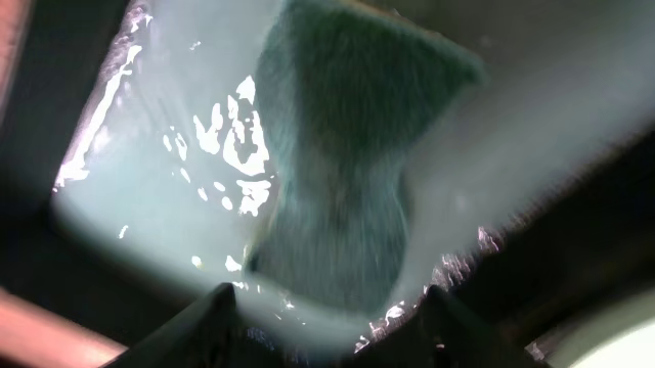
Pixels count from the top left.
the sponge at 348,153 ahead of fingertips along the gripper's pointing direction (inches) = 1.7
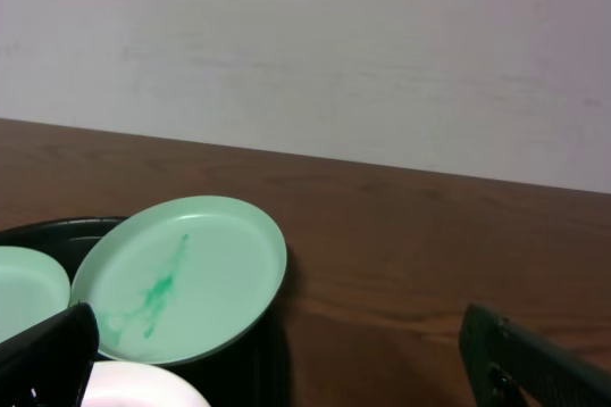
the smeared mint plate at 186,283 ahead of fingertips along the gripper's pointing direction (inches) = 7.4
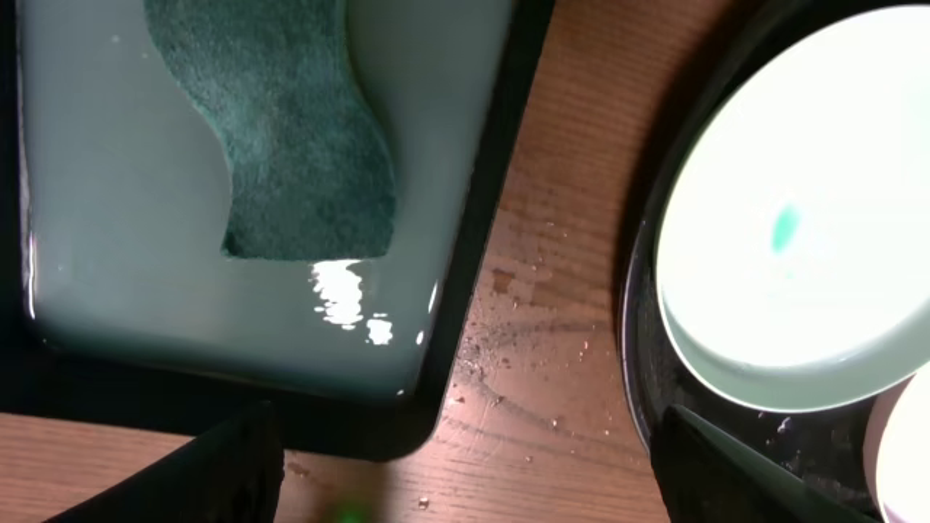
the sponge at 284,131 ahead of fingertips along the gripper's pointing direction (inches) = 4.1
